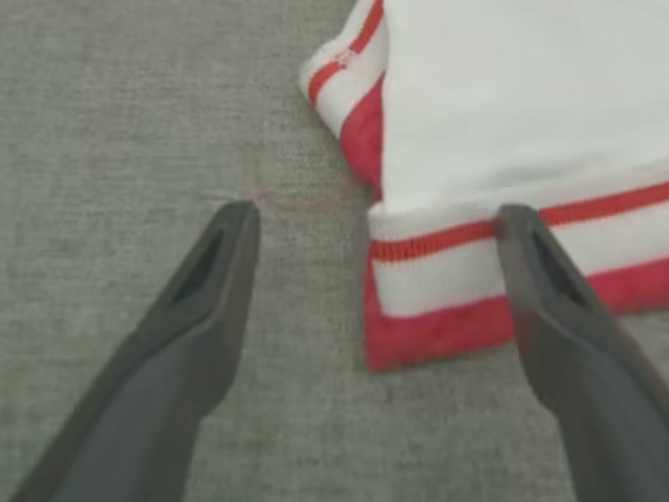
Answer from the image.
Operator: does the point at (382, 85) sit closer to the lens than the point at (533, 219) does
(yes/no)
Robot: No.
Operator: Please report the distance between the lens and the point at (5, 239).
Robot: 12.5cm.
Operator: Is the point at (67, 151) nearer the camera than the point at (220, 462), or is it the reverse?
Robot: The point at (220, 462).
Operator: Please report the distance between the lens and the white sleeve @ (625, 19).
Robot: 12.6cm.
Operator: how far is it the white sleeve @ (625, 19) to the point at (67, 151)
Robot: 12.5cm.
